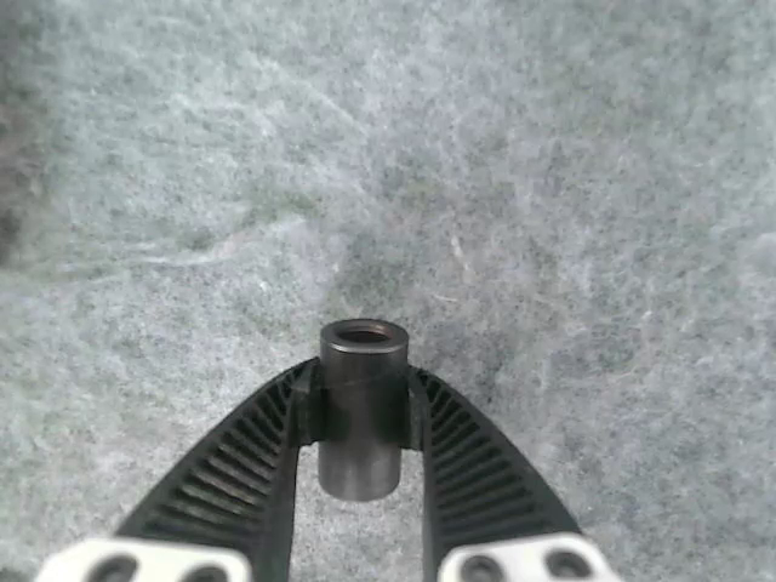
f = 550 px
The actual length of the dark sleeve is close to 0.04m.
